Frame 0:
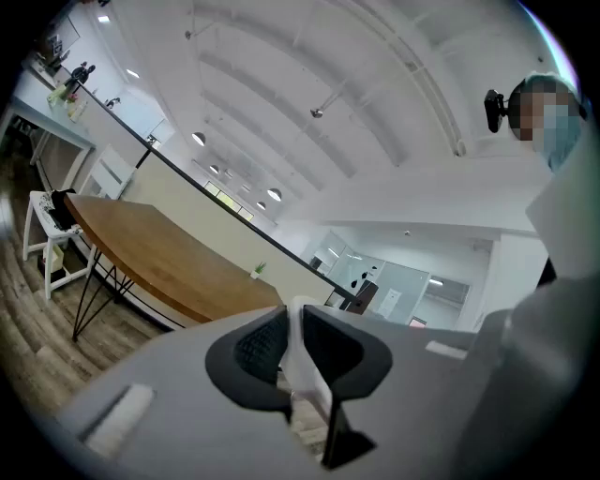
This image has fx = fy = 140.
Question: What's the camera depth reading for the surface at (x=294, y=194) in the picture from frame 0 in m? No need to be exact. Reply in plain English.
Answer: The distance from the camera to the surface at (x=294, y=194) in the picture from frame 0 comes out to 5.5 m.

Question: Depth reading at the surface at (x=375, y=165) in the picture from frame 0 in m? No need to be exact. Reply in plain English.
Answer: The camera sees the surface at (x=375, y=165) in the picture from frame 0 at a depth of 2.8 m.

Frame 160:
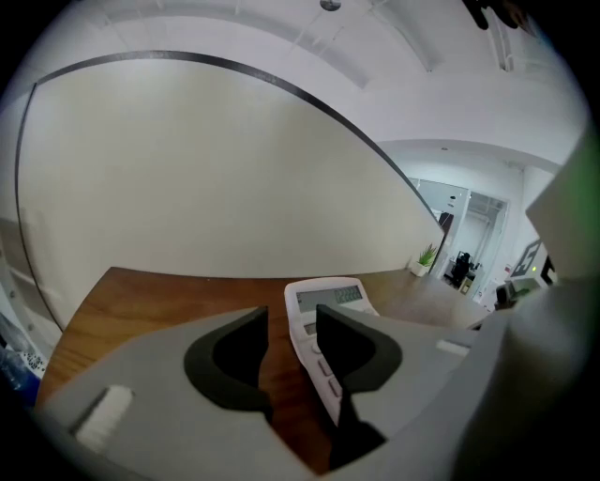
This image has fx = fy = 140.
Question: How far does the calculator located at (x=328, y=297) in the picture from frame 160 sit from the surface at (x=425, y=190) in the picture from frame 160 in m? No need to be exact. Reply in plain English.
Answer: The segment joining the surface at (x=425, y=190) in the picture from frame 160 and the calculator located at (x=328, y=297) in the picture from frame 160 has a length of 4.2 m.

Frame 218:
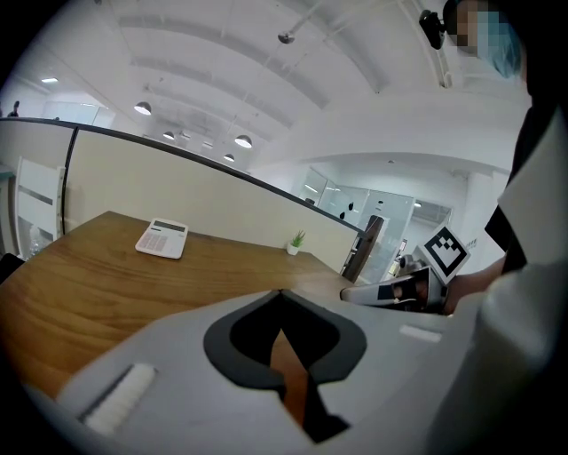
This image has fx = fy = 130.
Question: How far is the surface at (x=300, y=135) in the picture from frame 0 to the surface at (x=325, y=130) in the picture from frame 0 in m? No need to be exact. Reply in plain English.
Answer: The distance separating the surface at (x=300, y=135) in the picture from frame 0 and the surface at (x=325, y=130) in the picture from frame 0 is roughly 0.7 m.

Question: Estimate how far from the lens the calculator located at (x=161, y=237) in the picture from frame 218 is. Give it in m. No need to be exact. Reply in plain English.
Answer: The calculator located at (x=161, y=237) in the picture from frame 218 is at a depth of 0.3 m.

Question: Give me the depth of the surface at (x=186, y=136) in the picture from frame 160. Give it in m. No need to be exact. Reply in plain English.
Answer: The camera sees the surface at (x=186, y=136) in the picture from frame 160 at a depth of 0.1 m.

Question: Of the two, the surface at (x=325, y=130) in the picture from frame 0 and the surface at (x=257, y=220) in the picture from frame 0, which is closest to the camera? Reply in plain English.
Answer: Of the surface at (x=325, y=130) in the picture from frame 0 and the surface at (x=257, y=220) in the picture from frame 0, the one in front from the camera's view is the surface at (x=325, y=130) in the picture from frame 0.

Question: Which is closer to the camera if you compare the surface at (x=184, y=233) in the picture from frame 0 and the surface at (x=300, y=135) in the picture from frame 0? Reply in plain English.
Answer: When the surface at (x=184, y=233) in the picture from frame 0 and the surface at (x=300, y=135) in the picture from frame 0 are compared by distance to the camera, the closer is the surface at (x=184, y=233) in the picture from frame 0.

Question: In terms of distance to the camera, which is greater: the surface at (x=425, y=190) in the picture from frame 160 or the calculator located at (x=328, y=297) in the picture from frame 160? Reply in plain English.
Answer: Of the surface at (x=425, y=190) in the picture from frame 160 and the calculator located at (x=328, y=297) in the picture from frame 160, the one farther from the camera is the surface at (x=425, y=190) in the picture from frame 160.

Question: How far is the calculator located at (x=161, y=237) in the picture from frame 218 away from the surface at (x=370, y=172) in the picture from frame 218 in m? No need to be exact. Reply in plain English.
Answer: Taking depth into account, the calculator located at (x=161, y=237) in the picture from frame 218 and the surface at (x=370, y=172) in the picture from frame 218 are 4.3 m apart.

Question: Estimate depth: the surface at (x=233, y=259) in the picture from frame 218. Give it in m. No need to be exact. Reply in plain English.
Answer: The depth of the surface at (x=233, y=259) in the picture from frame 218 is 0.4 m.

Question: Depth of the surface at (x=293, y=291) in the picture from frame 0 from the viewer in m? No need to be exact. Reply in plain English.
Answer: Along the camera's viewing axis, the surface at (x=293, y=291) in the picture from frame 0 is 1.1 m out.

